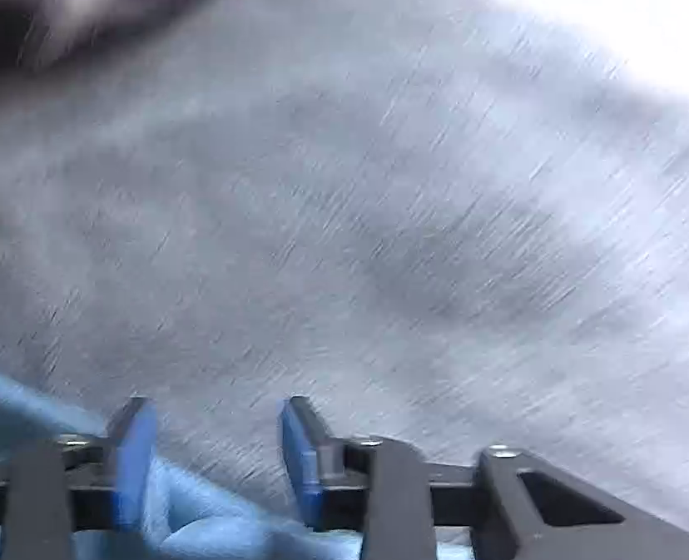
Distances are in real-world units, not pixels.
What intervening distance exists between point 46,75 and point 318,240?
0.469ft

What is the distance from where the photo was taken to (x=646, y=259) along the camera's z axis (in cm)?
19.6

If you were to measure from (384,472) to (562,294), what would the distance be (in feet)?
0.404

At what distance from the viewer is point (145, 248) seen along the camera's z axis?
200mm

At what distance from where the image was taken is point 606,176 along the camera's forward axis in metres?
0.209

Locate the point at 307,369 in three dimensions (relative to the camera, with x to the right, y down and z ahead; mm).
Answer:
(-11, 27, 184)

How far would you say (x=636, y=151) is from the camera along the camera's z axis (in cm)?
21.3

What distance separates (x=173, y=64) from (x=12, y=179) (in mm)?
79

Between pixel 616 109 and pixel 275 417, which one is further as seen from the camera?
pixel 616 109

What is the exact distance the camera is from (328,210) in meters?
0.205

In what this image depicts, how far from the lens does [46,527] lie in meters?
0.064

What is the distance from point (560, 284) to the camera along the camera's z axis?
0.633 ft

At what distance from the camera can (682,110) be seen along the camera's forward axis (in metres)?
0.221

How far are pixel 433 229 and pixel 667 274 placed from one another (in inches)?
3.35

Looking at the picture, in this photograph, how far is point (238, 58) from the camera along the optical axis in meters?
0.232

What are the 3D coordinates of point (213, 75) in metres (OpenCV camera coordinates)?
(-0.049, -0.080, 0.229)

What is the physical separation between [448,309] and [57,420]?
0.119m

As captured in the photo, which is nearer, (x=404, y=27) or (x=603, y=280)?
(x=603, y=280)

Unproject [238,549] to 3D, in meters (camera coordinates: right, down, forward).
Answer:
(-0.023, 0.063, 0.135)

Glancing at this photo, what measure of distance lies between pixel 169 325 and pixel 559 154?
147mm
